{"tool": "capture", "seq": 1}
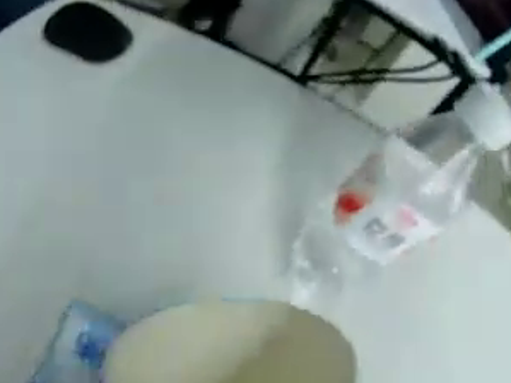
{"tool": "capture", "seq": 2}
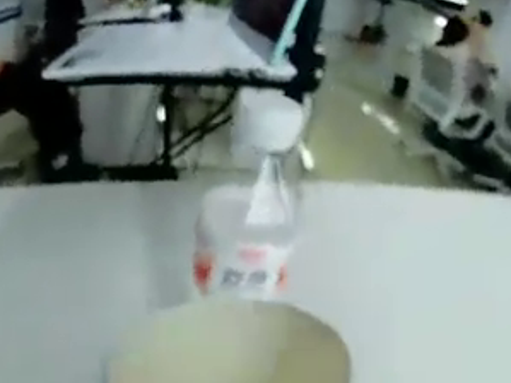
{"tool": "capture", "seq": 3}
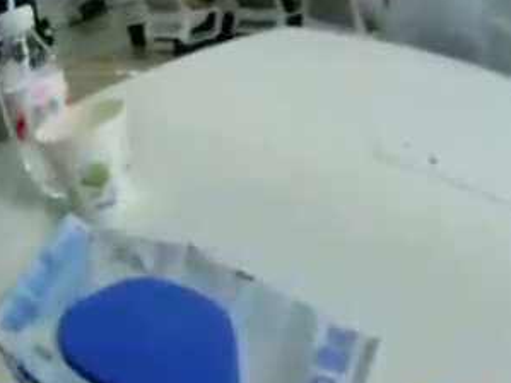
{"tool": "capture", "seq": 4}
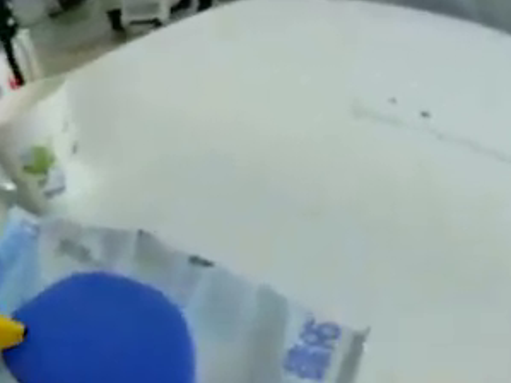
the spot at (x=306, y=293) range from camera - 16.6 centimetres
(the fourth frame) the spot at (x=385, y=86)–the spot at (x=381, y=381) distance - 29.5 centimetres
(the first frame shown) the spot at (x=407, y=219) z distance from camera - 17.7 centimetres
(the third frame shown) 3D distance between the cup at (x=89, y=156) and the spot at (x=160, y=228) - 7.4 centimetres
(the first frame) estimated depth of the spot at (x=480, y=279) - 35.8 centimetres
